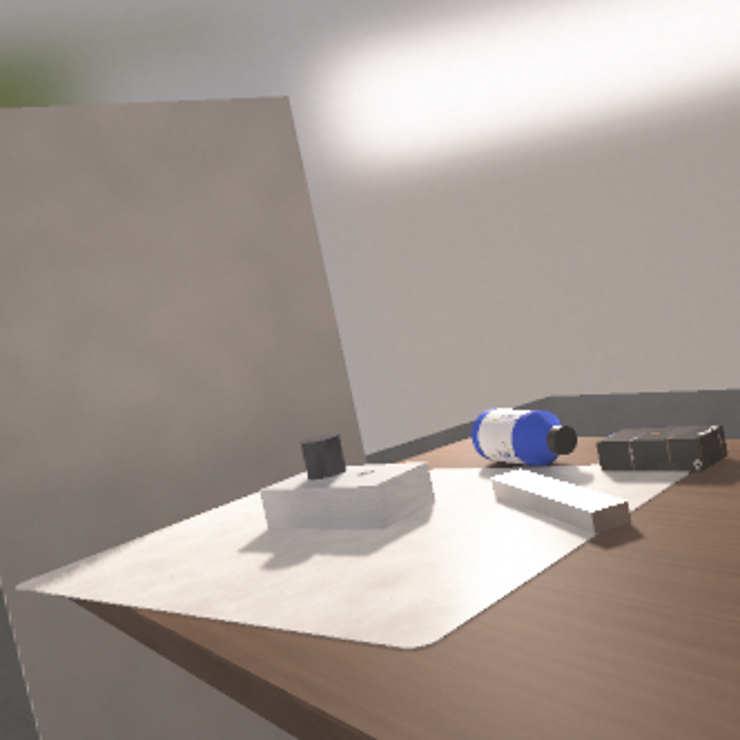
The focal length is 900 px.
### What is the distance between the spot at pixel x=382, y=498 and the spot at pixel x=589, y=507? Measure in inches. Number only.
8.6

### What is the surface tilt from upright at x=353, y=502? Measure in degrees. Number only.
0

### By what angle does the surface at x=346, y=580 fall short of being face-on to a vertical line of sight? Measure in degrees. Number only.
0

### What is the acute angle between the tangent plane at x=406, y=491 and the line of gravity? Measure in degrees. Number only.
0

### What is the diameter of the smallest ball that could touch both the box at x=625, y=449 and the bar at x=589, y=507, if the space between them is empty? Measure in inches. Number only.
2.8

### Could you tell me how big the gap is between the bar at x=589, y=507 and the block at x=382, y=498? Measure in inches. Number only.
2.4

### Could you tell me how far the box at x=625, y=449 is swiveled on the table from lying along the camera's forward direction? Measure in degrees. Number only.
42

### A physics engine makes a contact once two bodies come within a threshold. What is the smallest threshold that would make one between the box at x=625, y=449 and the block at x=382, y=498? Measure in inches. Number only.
6.6

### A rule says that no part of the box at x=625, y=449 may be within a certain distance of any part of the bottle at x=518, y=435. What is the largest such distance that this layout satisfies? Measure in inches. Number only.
1.6

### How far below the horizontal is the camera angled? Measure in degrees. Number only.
4

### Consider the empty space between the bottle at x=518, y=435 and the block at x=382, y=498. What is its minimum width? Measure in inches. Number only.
4.3

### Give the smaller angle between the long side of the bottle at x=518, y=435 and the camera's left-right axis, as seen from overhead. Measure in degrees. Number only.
65

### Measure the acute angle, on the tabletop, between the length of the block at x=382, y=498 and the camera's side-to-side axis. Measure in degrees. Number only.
41

